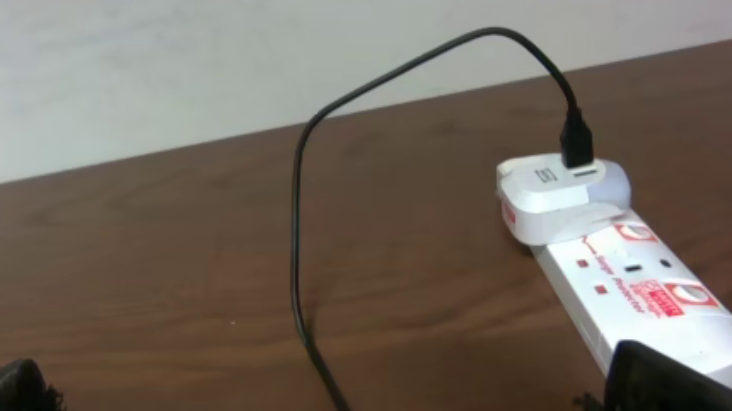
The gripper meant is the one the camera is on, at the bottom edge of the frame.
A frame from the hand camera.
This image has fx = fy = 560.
Q: For the white adapter near 562,202, what's the left/right correction for the gripper? No need to be exact. Don't use digits.
A: Right fourteen centimetres.
Q: Along the gripper's forward direction, how far do the fingertips have left to the white adapter near 562,202? No need to be exact. Don't use digits.
A: Twenty-two centimetres.
